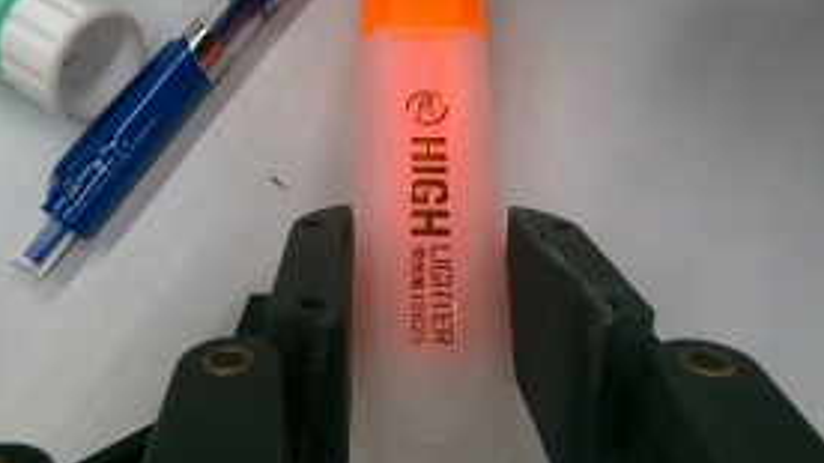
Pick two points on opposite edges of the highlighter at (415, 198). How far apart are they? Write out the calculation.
True size ~ 2.1 cm
Edges: (356, 198), (500, 198)
Size in the image = 500 - 356 = 144 px
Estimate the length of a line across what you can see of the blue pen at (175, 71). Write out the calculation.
True size ~ 1.3 cm
Edges: (156, 56), (205, 95)
Size in the image = sqrt((205 - 156)**2 + (95 - 56)**2) = 63 px
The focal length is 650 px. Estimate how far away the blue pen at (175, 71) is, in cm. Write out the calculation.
Depth = focal length * true size / size in the image = 650 * 1.3 / 63 = 13.4 cm
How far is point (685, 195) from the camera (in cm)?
14.3
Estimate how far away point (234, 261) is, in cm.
13.1
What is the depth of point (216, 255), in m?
0.132
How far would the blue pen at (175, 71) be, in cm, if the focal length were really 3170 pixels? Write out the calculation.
Depth = focal length * true size / size in the image = 3170 * 1.3 / 63 = 65.4 cm
